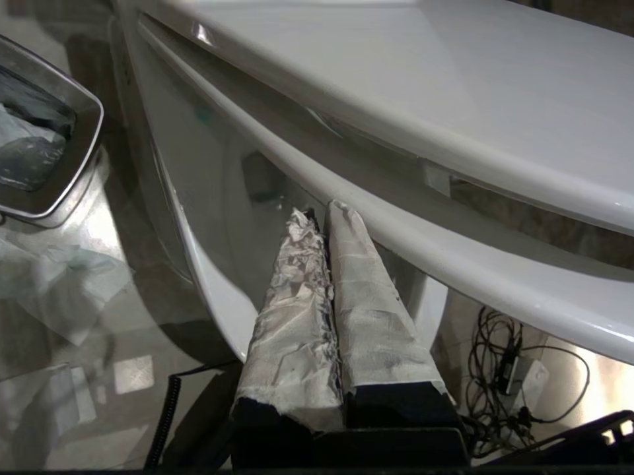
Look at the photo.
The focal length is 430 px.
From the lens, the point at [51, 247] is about 0.690m away.
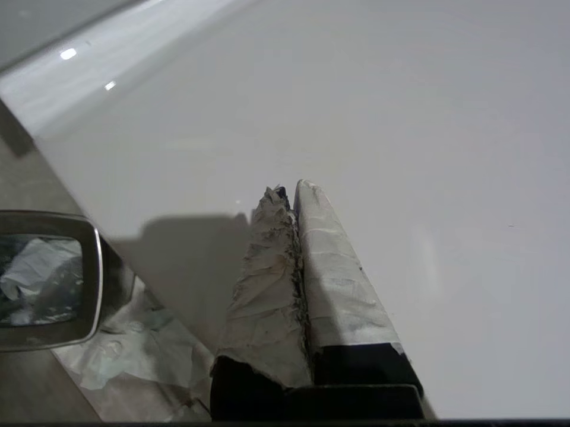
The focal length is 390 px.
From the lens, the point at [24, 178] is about 0.775m away.
